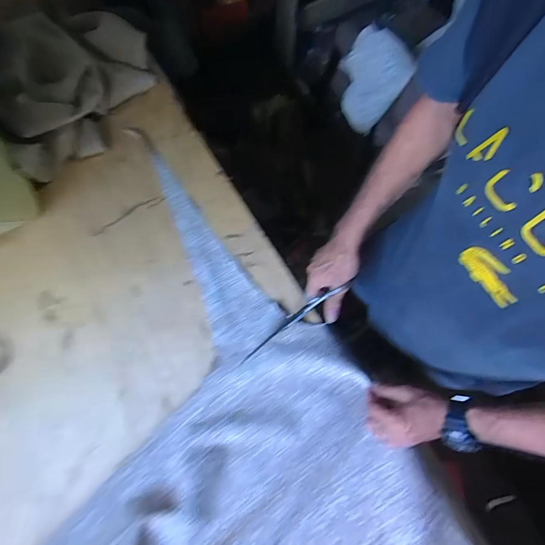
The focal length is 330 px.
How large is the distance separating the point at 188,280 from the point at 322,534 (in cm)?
47.7

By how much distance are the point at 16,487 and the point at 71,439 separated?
11.2cm

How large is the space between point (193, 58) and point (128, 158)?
0.874m

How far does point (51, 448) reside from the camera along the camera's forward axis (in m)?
0.570

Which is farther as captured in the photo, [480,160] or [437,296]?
[437,296]

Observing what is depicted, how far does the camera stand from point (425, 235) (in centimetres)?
36.5

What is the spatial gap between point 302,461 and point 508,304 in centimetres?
40.8

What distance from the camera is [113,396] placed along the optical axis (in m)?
0.574

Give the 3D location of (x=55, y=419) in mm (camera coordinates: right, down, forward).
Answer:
(-380, 258, 581)

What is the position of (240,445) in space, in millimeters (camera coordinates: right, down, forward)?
(-53, 290, 559)

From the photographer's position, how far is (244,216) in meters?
0.654

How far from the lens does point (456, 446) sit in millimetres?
474

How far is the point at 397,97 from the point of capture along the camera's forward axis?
2.839ft

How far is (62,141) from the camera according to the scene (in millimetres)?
662

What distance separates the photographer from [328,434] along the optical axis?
555mm

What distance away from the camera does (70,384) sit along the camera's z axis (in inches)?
22.98

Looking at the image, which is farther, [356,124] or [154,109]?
[356,124]

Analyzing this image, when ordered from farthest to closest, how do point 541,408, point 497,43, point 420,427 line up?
point 420,427
point 541,408
point 497,43

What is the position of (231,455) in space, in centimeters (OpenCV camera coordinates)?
(-6.8, 30.6, 55.4)

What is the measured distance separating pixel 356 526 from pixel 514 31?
640 mm

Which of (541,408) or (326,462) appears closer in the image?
(541,408)

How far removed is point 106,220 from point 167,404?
0.371 m

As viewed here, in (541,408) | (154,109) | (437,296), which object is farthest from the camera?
(154,109)
